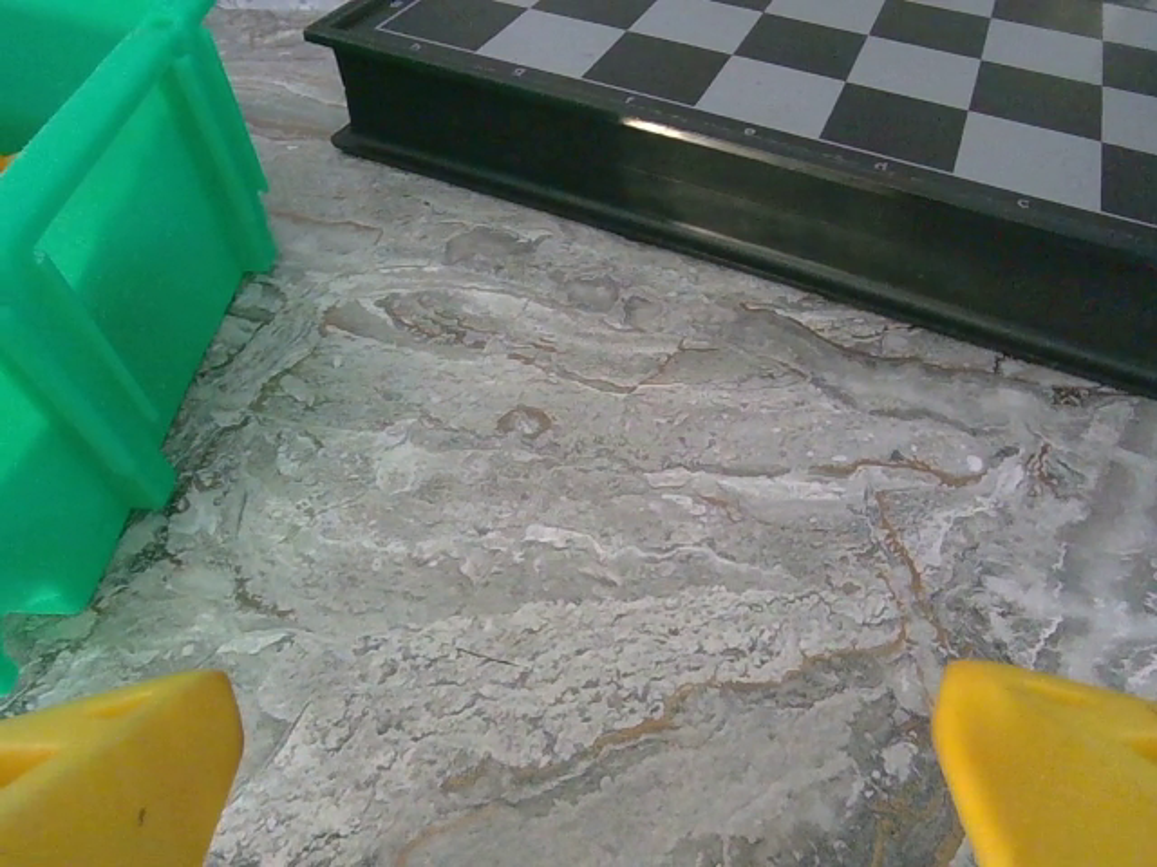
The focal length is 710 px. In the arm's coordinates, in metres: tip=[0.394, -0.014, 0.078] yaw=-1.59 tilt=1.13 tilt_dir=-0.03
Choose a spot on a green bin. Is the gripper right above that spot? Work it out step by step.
Green bin: pixel (100, 271)
Going straight down, the gripper lands at: (583, 805)
Gap right in the image ≈ -0.105 m
Gap up in the image ≈ 0.093 m
Image right, in the arm's axes = (cos(yaw), sin(yaw)) = (cos(-1.59), sin(-1.59)) = (-0.019, -1.000)
Image up, in the arm's axes = (-sin(yaw), cos(yaw)) = (1.000, -0.019)
Move = gap right * image right + gap up * image up = -0.105 * (-0.019, -1.000) + 0.093 * (1.000, -0.019) = (0.095, 0.103) m
Target = tip + move = (0.394, -0.014) + (0.095, 0.103) = (0.489, 0.089) m
Distance to move = sqrt(0.095^2 + 0.103^2) = 0.140 m
Lined up (within 0.02 m)? 0.140 >= 0.02, so no
